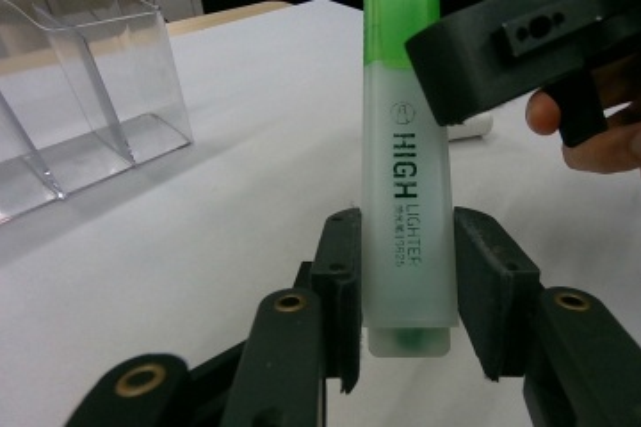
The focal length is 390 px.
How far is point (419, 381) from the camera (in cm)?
16.0
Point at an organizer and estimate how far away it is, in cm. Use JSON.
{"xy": [93, 111], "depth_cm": 20.6}
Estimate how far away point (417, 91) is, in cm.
9.4
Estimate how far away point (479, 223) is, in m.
0.088
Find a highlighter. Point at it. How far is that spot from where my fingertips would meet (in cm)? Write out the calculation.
Where the fingertips would meet: pixel (408, 239), depth: about 11.4 cm
Highlighter: pixel (408, 228), depth: about 8.7 cm
Forward = object depth - fingertip depth = 8.7 - 11.4 = -2.7 cm
Right of the fingertips: about -0.2 cm
Down from the fingertips: about -0.4 cm
Distance = sqrt(forward^2 + right^2 + down^2) = sqrt((-2.7)^2 + (-0.2)^2 + (-0.4)^2) = 2.7 cm
